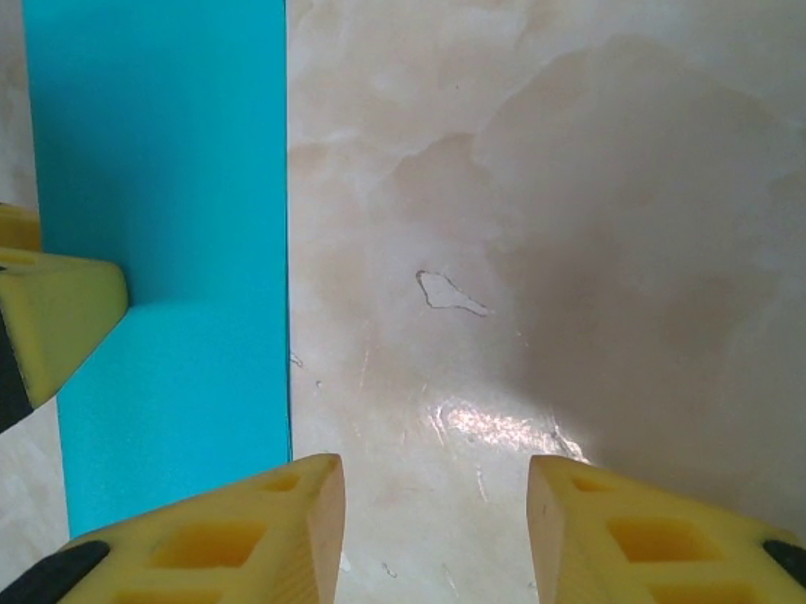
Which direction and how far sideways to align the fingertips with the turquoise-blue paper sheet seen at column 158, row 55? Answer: 73 millimetres left
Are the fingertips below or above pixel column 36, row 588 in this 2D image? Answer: above
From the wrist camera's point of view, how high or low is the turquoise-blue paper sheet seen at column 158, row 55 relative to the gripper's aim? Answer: 58 millimetres up
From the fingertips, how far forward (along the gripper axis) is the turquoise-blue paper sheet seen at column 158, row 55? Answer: roughly 91 millimetres
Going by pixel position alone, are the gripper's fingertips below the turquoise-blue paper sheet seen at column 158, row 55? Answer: yes
